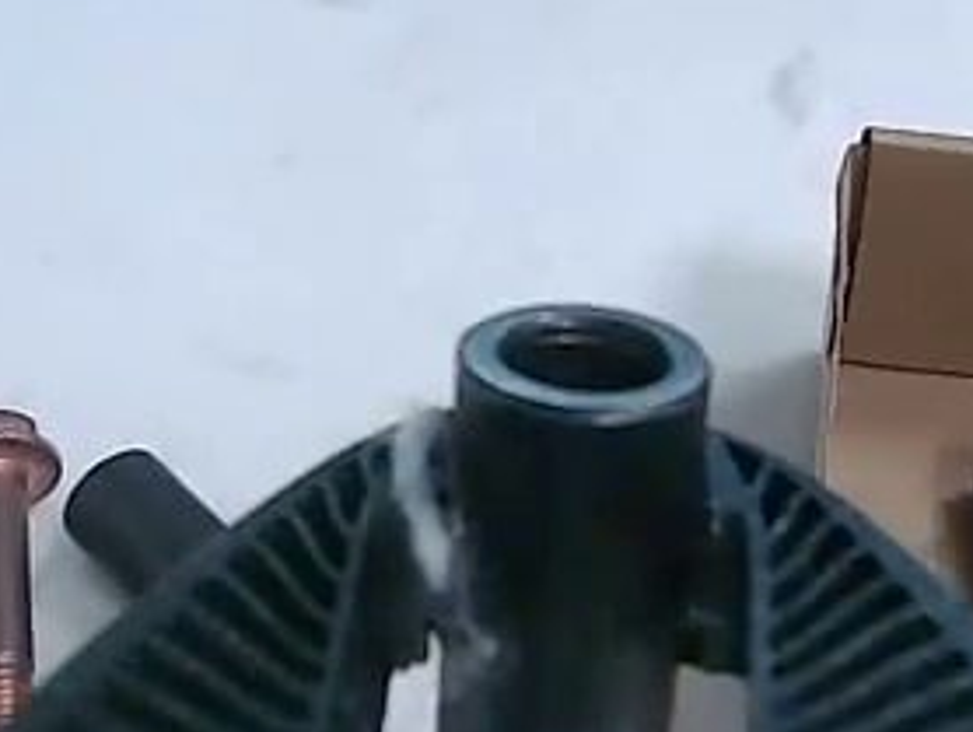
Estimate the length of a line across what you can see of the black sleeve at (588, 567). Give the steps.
True size ≈ 2.2 cm
Edge pixels: (421, 567), (708, 567)
Apparent size = 708 - 421 = 287 px
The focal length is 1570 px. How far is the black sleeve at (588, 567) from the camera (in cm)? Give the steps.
Distance from the camera = focal length · true size / apparent size = 1570 · 2.2 / 287 = 12.0 cm
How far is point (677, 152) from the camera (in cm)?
40.7
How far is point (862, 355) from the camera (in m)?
0.337
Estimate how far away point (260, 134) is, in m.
0.400
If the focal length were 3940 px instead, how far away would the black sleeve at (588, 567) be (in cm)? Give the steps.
Distance from the camera = focal length · true size / apparent size = 3940 · 2.2 / 287 = 30.2 cm
